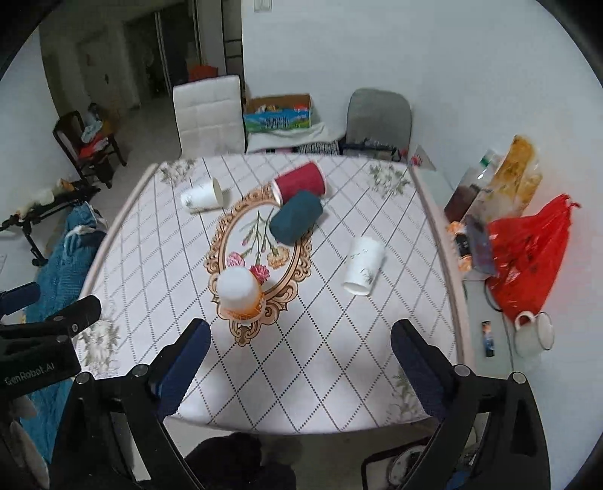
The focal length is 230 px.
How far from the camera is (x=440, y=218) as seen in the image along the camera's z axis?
54.7 centimetres

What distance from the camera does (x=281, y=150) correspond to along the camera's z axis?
102.8 centimetres

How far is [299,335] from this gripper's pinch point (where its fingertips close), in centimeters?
28.1

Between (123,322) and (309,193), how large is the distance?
1.625ft

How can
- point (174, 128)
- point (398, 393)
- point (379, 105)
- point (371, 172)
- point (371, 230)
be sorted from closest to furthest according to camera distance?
point (398, 393) < point (371, 230) < point (371, 172) < point (379, 105) < point (174, 128)

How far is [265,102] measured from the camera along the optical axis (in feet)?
3.24

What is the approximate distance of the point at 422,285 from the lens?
445 millimetres

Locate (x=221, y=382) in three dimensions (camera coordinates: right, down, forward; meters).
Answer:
(-0.135, 0.215, 0.338)

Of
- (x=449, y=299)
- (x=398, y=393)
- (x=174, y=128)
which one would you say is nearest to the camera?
(x=398, y=393)

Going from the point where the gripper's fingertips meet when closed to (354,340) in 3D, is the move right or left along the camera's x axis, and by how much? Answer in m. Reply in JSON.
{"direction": "right", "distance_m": 0.094}

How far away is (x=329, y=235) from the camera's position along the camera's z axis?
50.7 centimetres

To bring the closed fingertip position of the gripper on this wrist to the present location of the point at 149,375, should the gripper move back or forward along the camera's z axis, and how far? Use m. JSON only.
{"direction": "back", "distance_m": 0.068}

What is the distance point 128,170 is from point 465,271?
2.78m

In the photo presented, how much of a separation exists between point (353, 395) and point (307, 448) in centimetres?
71.1

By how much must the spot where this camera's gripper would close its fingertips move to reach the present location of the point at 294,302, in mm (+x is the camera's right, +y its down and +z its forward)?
(-13, 50, 294)

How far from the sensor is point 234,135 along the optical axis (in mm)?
1018

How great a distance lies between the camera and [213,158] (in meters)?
0.65

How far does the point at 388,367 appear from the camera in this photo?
0.36 metres

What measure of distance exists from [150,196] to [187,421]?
58.8cm

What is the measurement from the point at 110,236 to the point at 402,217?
0.78m

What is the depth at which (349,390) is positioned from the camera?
339 mm

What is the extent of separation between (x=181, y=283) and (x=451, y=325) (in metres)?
0.57

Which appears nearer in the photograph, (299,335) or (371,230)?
(299,335)

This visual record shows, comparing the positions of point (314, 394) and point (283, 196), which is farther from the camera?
point (283, 196)

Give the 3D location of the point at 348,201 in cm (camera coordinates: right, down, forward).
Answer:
(12.0, -13.6, 56.3)

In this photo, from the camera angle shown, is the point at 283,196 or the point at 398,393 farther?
the point at 283,196

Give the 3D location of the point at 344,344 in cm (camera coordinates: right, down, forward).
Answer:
(7.7, 15.6, 38.3)
